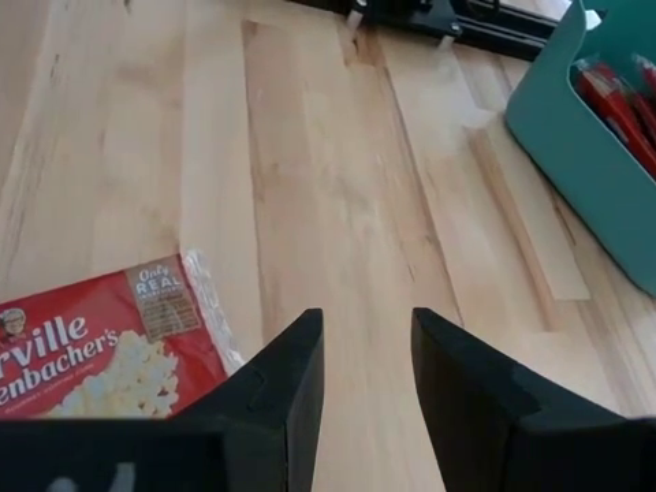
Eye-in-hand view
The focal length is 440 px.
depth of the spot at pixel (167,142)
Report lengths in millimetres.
294
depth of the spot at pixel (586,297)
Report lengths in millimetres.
356
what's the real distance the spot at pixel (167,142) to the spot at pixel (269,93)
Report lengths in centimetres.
9.8
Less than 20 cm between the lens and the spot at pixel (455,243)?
no
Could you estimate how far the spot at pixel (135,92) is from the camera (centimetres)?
30.7
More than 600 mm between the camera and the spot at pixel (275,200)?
no
